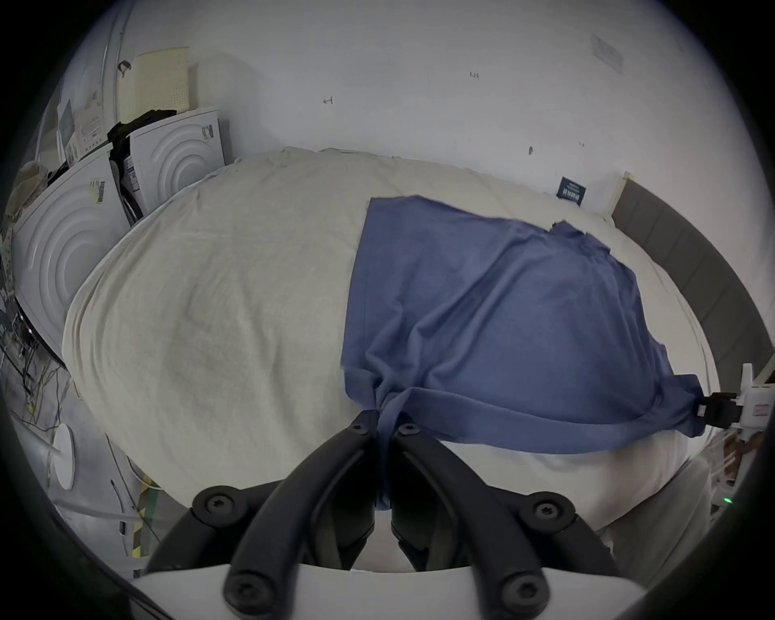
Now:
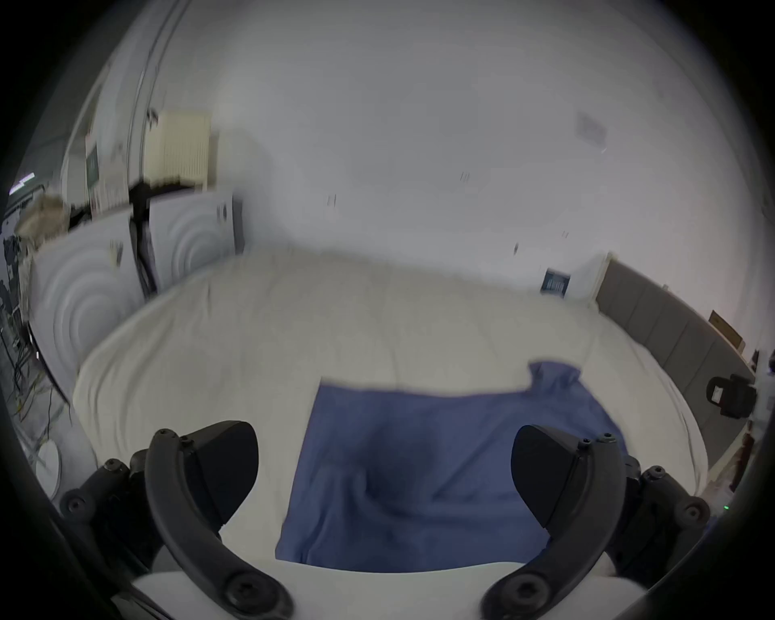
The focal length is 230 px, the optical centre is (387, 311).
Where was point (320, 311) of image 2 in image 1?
[324, 186]
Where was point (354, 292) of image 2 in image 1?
[361, 172]
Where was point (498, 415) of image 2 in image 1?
[540, 278]
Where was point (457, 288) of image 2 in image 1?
[471, 177]
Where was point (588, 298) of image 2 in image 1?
[604, 213]
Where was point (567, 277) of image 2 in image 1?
[583, 189]
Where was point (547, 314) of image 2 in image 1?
[566, 213]
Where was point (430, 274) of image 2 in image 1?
[440, 165]
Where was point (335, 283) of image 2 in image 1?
[338, 168]
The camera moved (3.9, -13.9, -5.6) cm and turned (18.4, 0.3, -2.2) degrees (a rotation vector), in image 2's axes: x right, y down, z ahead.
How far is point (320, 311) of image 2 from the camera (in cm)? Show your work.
Match in image 1: (324, 186)
Lens distortion: too large to triangulate
Depth by eye ~ 62.2 cm
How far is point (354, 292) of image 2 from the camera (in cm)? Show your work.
Match in image 1: (361, 172)
Lens distortion: too large to triangulate
Depth by eye ~ 75.2 cm
